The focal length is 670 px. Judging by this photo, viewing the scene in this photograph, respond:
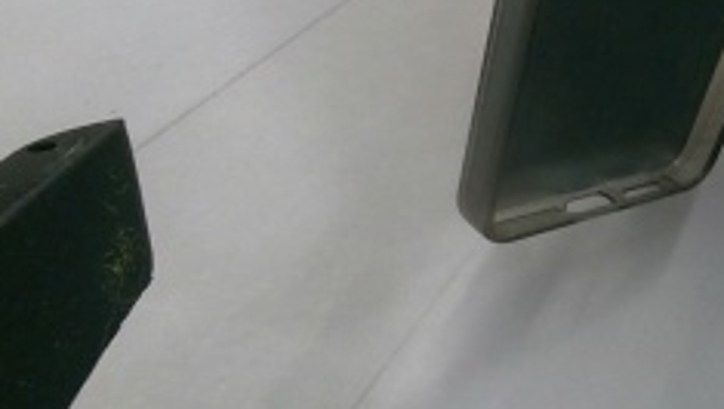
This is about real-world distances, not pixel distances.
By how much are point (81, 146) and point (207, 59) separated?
0.483ft

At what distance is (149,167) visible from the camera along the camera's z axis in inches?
7.64

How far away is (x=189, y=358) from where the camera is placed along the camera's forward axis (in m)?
0.168

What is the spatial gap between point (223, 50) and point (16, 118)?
0.063m

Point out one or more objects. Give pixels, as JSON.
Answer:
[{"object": "case", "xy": [642, 32]}]

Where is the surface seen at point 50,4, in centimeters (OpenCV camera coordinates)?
(-9.6, -6.3, 22.0)

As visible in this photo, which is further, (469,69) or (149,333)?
(469,69)

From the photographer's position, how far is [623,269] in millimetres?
204

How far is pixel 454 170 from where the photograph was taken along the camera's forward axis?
214 millimetres

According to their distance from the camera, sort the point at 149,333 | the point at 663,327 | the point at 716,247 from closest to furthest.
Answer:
the point at 149,333 → the point at 663,327 → the point at 716,247

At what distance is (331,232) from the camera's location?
193 millimetres

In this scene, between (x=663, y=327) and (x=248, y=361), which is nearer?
(x=248, y=361)

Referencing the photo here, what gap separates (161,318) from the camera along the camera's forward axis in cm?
17.2

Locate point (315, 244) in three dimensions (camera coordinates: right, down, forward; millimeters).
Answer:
(-12, 11, 190)

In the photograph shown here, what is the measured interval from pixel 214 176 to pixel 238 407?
66mm

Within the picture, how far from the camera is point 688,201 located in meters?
0.226

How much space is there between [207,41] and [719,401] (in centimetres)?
19.4

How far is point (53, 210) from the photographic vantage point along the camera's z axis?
0.072 m
